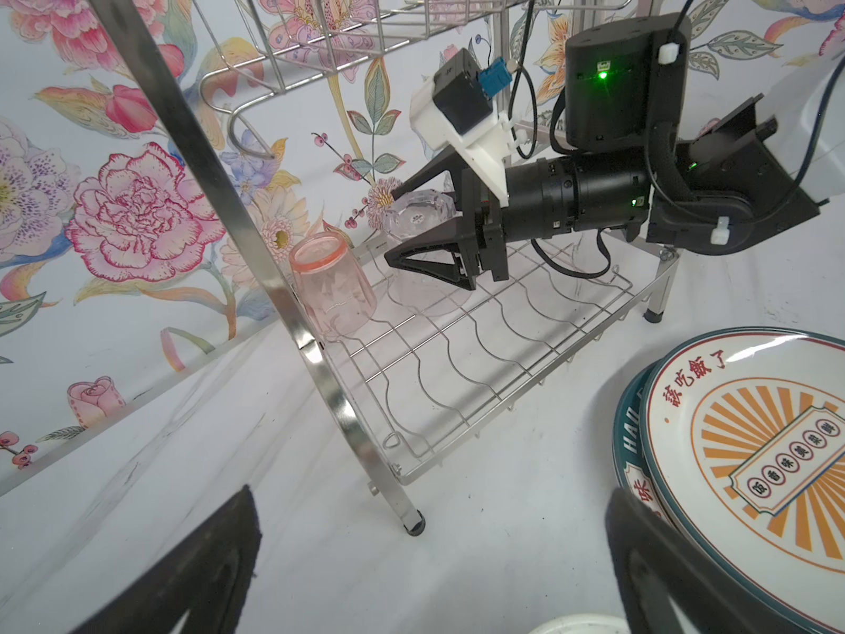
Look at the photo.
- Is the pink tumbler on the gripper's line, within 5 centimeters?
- no
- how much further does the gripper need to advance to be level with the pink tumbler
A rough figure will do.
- around 25 centimeters
